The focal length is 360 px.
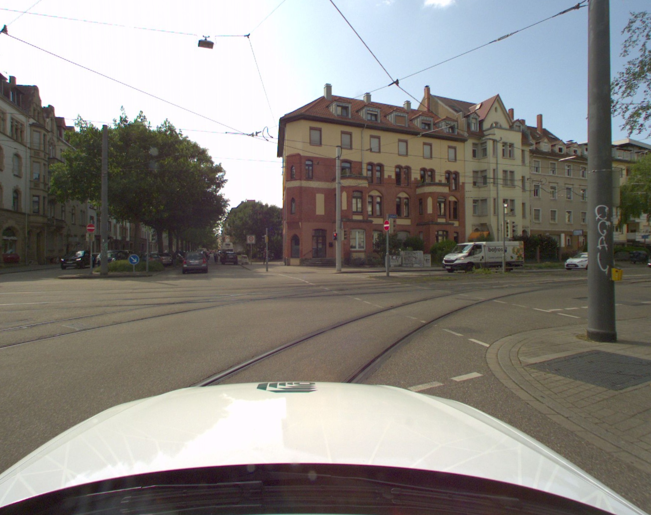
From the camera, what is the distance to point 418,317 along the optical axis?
27.4 feet

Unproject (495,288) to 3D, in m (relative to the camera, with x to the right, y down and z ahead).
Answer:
(6.55, 1.16, 15.02)

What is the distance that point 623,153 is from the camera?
61.3 metres

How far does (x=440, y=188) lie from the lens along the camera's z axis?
1569 inches

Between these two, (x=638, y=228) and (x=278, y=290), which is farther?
(x=638, y=228)

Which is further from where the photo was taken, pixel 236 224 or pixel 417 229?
pixel 236 224

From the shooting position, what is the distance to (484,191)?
4500 cm

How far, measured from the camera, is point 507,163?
148ft

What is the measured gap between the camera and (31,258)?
34856 millimetres

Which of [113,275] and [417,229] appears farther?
[417,229]

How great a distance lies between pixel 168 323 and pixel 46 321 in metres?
2.81

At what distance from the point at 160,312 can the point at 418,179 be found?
3710 centimetres

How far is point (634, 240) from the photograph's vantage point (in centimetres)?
6195

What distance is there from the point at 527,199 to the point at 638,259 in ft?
41.2

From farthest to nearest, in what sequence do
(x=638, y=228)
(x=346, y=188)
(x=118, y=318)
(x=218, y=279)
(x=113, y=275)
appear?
(x=638, y=228) > (x=346, y=188) > (x=113, y=275) > (x=218, y=279) > (x=118, y=318)

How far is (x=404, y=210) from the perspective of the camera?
4060cm

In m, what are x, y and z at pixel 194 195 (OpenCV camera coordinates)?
(-11.95, -5.51, 30.70)

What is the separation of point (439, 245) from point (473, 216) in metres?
10.2

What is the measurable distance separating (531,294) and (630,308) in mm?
2755

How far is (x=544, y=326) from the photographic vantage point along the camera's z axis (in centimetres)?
781

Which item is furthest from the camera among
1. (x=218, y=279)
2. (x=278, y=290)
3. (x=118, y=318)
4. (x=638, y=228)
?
(x=638, y=228)

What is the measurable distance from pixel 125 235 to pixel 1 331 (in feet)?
250

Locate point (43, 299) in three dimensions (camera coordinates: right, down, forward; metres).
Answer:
(-9.05, 1.35, 10.40)
